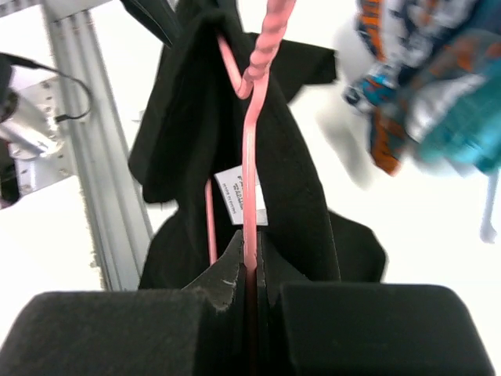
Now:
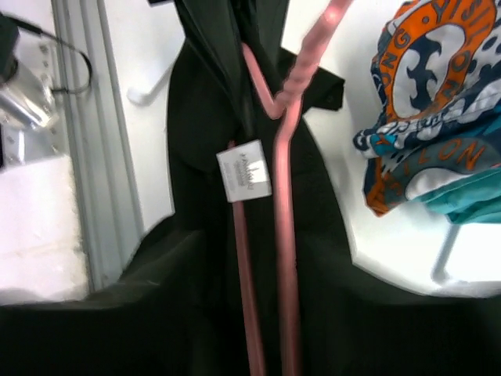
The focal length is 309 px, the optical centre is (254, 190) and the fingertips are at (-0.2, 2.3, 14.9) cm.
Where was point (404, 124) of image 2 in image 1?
[392, 59]
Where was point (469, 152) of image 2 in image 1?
[460, 50]
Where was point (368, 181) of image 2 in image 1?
[372, 138]
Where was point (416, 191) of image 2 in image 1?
[418, 124]
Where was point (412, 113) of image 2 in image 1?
[404, 51]
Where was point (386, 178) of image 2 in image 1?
[388, 126]
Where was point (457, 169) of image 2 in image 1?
[452, 75]
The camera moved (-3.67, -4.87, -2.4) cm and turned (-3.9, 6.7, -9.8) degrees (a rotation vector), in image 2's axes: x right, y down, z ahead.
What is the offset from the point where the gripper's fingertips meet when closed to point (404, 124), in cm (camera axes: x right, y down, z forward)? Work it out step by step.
Match in image 1: (392, 59)
Lens distortion: small
Without the rotation = (392, 59) rotated by (3.9, -6.7, 9.8) degrees = (375, 63)
Parallax in y = 63 - 124 = -61 px
Pixels from centre = 63 - 190 = -127 px
Depth = (focal length · move down - pixels from centre · move ahead) / parallax = (309 · (-4.87) - (-127) · (-2.4)) / (-61) = (-1504.83 - 304.8) / (-61) = -1809.63 / (-61) = 29.7 cm
Right of the camera ≈ 14.6 cm
Down from the camera ≈ -6.4 cm
From the fingertips = (right, down, depth) - fingertips = (14.6, -6.4, 29.7) - (-0.2, 2.3, 14.9) = (14.8, -8.7, 14.8) cm
Between the fingers? no
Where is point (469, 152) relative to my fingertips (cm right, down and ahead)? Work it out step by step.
Match in image 1: (460, 50)
Lens distortion: small
Without the rotation = (460, 50) rotated by (3.9, -6.7, 9.8) degrees = (437, 68)
Parallax in y = 68 - 152 = -84 px
Pixels from centre = 68 - 190 = -122 px
Depth = (focal length · move down - pixels from centre · move ahead) / parallax = (309 · (-4.87) - (-122) · (-2.4)) / (-84) = (-1504.83 - 292.8) / (-84) = -1797.63 / (-84) = 21.4 cm
Right of the camera ≈ 15.1 cm
Down from the camera ≈ -2.6 cm
From the fingertips = (right, down, depth) - fingertips = (15.1, -2.6, 21.4) - (-0.2, 2.3, 14.9) = (15.3, -4.9, 6.5) cm
Between the fingers? no
